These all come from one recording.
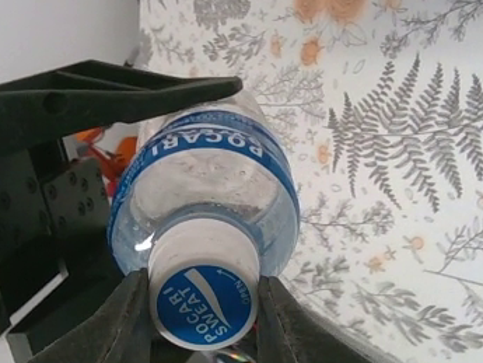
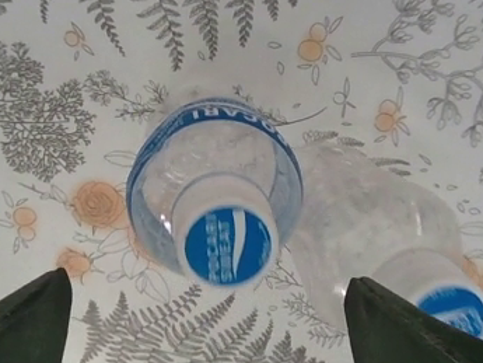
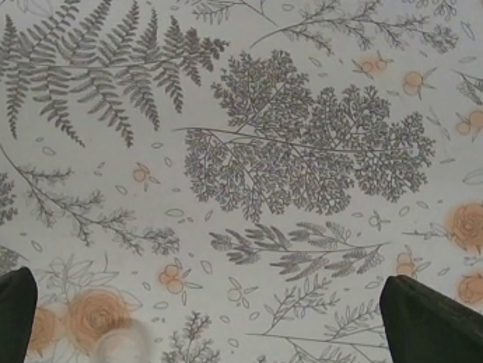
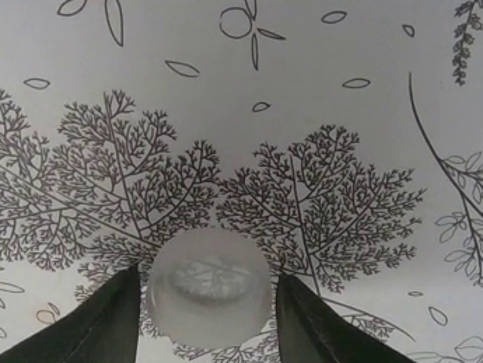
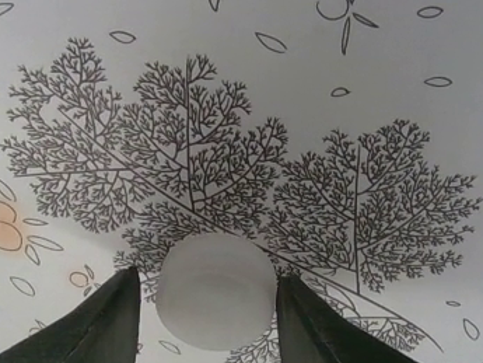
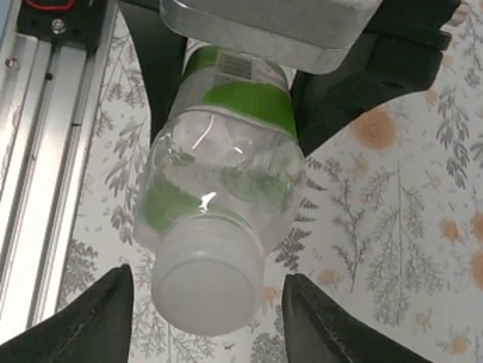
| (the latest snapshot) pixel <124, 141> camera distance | 18.4 in |
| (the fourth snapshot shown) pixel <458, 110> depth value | 5.0 in |
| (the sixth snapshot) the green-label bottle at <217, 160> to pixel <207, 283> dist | 1.8 in |
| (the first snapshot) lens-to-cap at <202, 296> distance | 5.6 in |
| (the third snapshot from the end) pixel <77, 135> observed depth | 5.1 in |
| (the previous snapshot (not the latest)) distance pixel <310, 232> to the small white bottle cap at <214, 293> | 1.2 in |
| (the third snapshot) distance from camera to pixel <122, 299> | 13.1 in |
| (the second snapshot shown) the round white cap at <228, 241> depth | 6.1 in |
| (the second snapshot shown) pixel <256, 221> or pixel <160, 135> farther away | pixel <160, 135> |
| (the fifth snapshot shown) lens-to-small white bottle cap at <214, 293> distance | 5.5 in |
